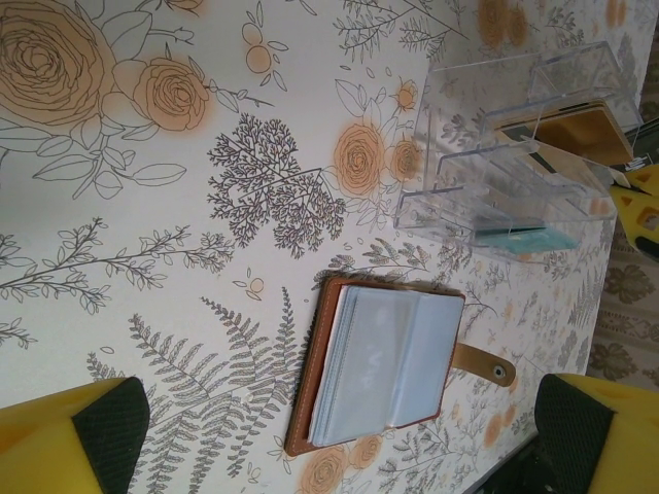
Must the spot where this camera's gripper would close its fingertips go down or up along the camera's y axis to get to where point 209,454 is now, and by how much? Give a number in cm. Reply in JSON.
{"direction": "down", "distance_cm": 6.5}

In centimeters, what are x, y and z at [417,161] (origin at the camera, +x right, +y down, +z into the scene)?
(5.5, -5.7, 26.2)

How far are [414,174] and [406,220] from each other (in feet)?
0.10

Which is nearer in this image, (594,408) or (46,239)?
(594,408)

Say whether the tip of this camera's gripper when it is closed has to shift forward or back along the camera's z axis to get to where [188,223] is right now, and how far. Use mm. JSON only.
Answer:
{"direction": "forward", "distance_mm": 72}

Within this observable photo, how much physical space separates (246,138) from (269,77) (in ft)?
0.10

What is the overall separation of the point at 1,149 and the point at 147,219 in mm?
48

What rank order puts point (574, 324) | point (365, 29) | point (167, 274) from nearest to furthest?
1. point (167, 274)
2. point (365, 29)
3. point (574, 324)

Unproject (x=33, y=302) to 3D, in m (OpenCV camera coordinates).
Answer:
(-0.101, 0.018, 0.134)

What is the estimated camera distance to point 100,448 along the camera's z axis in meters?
0.08

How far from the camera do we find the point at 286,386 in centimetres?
21.8

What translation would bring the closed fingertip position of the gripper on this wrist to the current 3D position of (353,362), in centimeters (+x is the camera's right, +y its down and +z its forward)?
(1.0, 3.3, 14.1)

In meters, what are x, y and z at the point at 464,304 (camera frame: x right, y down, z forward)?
(0.112, 0.048, 0.340)

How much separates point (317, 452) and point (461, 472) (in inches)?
9.02

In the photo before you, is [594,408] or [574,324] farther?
[574,324]

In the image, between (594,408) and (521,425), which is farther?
(521,425)

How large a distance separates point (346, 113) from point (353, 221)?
0.06 metres

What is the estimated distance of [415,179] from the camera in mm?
263

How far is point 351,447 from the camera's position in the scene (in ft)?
0.88

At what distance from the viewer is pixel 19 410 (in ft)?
0.24

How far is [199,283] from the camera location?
6.82 inches

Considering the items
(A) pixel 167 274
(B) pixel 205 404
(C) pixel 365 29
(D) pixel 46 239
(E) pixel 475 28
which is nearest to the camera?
(D) pixel 46 239

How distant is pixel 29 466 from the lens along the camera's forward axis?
61 millimetres

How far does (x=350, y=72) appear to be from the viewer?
0.689ft

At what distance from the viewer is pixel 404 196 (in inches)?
10.16

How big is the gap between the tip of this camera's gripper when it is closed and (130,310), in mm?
102

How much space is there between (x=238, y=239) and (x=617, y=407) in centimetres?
14.9
